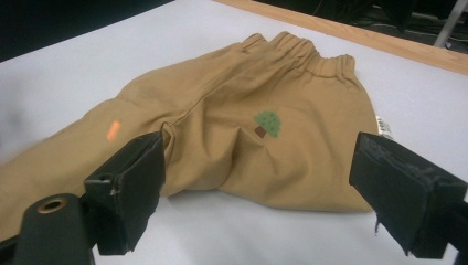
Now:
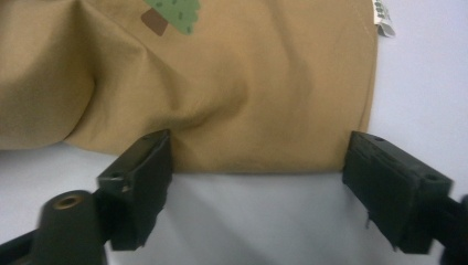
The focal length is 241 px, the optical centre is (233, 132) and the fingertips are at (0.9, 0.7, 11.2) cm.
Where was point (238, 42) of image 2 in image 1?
[302, 143]
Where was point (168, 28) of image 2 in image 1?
[266, 134]
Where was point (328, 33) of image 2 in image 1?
[350, 140]
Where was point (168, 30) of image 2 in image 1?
[266, 135]
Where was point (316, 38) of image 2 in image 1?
[343, 142]
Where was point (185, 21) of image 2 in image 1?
[274, 131]
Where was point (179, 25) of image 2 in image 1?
[271, 133]
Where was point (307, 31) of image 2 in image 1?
[339, 138]
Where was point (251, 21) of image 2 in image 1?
[308, 132]
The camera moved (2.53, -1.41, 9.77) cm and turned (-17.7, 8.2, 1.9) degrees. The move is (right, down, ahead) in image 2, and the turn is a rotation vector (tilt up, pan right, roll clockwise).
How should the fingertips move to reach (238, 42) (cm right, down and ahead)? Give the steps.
Same point in image 1: (302, 143)
Lens distortion: small
Without the rotation = (302, 143) rotated by (17.7, -8.2, -1.9) degrees = (266, 66)
Disparity in x = 266 - 238 = 28 px
Pixels from centre = 266 - 233 = 33 px
Depth = (focal length * move right - pixels from centre * move ahead) / disparity = (241 * 2.53 - 33 * 9.77) / 28 = (609.73 - 322.41) / 28 = 287.32 / 28 = 10.3 cm
Right of the camera = (x - centre x) * depth / focal length = (238 - 233) * 10.3 / 241 = 0.2 cm
Down from the camera = (y - centre y) * depth / focal length = (42 - 132) * 10.3 / 241 = -3.8 cm
From the fingertips = (right, down, depth) - fingertips = (0.2, -3.8, 10.3) - (0.9, 0.7, 11.2) = (-0.7, -4.5, -0.9) cm
Between the fingers? no
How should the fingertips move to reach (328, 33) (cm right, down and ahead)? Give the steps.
Same point in image 1: (350, 140)
Lens distortion: small
Without the rotation = (350, 140) rotated by (17.7, -8.2, -1.9) degrees = (312, 62)
Disparity in y = 62 - 33 = 29 px
Pixels from centre = 62 - 132 = -70 px
Depth = (focal length * move down - pixels from centre * move ahead) / disparity = (241 * (-1.41) - (-70) * 9.77) / 29 = (-339.81 - (-683.9)) / 29 = 344.09 / 29 = 11.9 cm
Right of the camera = (x - centre x) * depth / focal length = (328 - 233) * 11.9 / 241 = 4.7 cm
Down from the camera = (y - centre y) * depth / focal length = (33 - 132) * 11.9 / 241 = -4.9 cm
From the fingertips = (right, down, depth) - fingertips = (4.7, -4.9, 11.9) - (0.9, 0.7, 11.2) = (3.8, -5.6, 0.7) cm
Between the fingers? no
